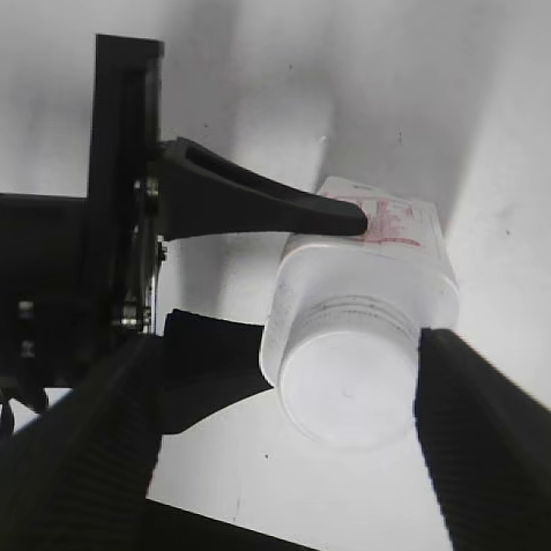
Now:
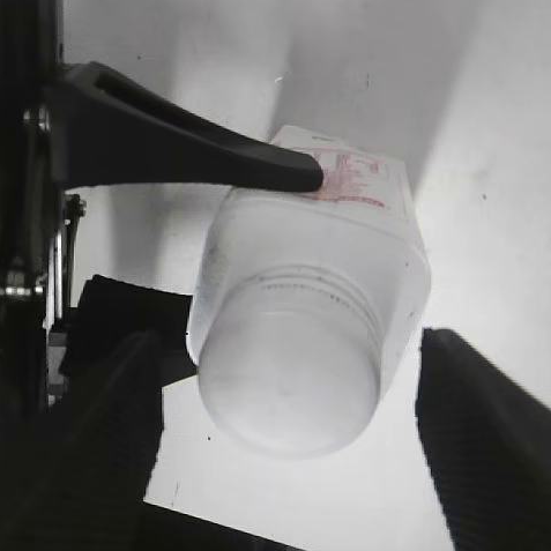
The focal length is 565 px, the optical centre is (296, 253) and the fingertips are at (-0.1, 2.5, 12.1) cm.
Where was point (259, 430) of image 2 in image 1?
[325, 428]
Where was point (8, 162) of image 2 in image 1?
[123, 220]
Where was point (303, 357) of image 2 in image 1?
[359, 369]
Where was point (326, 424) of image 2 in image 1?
[378, 422]
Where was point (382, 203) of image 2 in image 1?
[418, 243]
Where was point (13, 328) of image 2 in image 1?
[119, 353]
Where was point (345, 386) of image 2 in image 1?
[394, 391]
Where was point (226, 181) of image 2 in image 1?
[289, 229]
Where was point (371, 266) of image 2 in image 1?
[412, 294]
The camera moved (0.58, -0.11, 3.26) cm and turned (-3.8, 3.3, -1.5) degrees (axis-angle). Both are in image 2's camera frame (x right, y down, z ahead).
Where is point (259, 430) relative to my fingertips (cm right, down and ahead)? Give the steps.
Match in image 1: (325, 428)
Lens distortion: small
With the camera's turn undone = (325, 428) rotated by (3.8, -3.3, 1.5) degrees = (288, 388)
Parallax in y = 388 - 430 = -42 px
Pixels from centre = 388 - 253 = 135 px
Depth = (focal length * move down - pixels from centre * move ahead) / parallax = (565 * (-0.11) - 135 * 3.26) / (-42) = (-62.15 - 440.1) / (-42) = -502.25 / (-42) = 12.0 cm
Right of the camera = (x - centre x) * depth / focal length = (259 - 296) * 12.0 / 565 = -0.8 cm
Down from the camera = (y - centre y) * depth / focal length = (430 - 253) * 12.0 / 565 = 3.8 cm
Offset = (right, down, depth) - fingertips = (-0.8, 3.8, 12.0) - (-0.1, 2.5, 12.1) = (-0.7, 1.3, -0.1) cm
Would the fingertips close on that exact spot? maybe
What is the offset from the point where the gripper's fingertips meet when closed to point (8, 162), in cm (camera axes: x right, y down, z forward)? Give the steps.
Match in image 1: (123, 220)
Lens distortion: small
With the camera's turn undone = (123, 220) rotated by (3.8, -3.3, 1.5) degrees = (87, 176)
Parallax in x = 87 - 8 = 79 px
Pixels from centre = 87 - 296 = -209 px
Depth = (focal length * move right - pixels from centre * move ahead) / parallax = (565 * 0.58 - (-209) * 3.26) / 79 = (327.7 - (-681.34)) / 79 = 1009.04 / 79 = 12.8 cm
Right of the camera = (x - centre x) * depth / focal length = (8 - 296) * 12.8 / 565 = -6.5 cm
Down from the camera = (y - centre y) * depth / focal length = (162 - 253) * 12.8 / 565 = -2.1 cm
Offset = (right, down, depth) - fingertips = (-6.5, -2.1, 12.8) - (-0.1, 2.5, 12.1) = (-6.4, -4.6, 0.7) cm
Would the fingertips close on that exact spot? no
